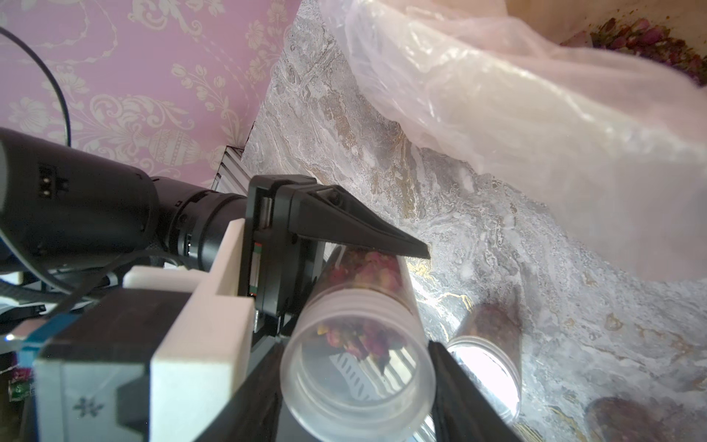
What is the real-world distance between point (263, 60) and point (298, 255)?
58.0 centimetres

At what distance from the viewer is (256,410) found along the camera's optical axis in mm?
71

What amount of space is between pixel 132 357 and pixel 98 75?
56.0cm

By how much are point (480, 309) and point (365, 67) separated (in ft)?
0.909

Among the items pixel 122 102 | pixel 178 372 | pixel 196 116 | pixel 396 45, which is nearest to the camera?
pixel 178 372

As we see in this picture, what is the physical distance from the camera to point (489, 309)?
295mm

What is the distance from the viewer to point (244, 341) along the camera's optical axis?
3.20 inches

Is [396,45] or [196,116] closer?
[396,45]

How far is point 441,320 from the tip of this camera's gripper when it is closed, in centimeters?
28.5

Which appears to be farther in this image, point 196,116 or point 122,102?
point 196,116

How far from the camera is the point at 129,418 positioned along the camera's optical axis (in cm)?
6.8

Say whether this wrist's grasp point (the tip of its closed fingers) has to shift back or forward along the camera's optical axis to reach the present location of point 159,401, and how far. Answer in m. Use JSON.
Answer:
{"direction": "back", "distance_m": 0.026}

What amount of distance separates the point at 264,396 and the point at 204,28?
0.605m

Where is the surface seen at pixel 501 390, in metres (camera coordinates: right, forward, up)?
(0.119, 0.200, -0.131)

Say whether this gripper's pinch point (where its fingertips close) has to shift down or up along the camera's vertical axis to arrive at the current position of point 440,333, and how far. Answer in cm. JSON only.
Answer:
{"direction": "down", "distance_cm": 9.9}

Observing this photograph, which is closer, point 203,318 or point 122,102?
point 203,318

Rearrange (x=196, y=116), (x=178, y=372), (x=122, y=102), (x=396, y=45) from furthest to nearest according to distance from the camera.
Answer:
(x=196, y=116) → (x=122, y=102) → (x=396, y=45) → (x=178, y=372)

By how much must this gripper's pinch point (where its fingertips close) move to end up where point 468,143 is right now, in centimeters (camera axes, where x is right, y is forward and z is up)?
(5.2, 1.7, 8.2)

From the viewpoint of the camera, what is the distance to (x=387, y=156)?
0.388 m

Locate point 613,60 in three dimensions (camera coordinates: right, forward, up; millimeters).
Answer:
(70, 66, 39)

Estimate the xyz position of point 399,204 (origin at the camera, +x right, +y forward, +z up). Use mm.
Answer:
(69, 375, 18)

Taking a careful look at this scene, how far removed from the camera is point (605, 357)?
25.2 centimetres

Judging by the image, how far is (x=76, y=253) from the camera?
130 mm

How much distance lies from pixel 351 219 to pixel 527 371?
300 mm

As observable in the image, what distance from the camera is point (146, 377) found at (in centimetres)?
6.7

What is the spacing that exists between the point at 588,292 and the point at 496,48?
0.299 metres

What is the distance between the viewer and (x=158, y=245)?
0.166 m
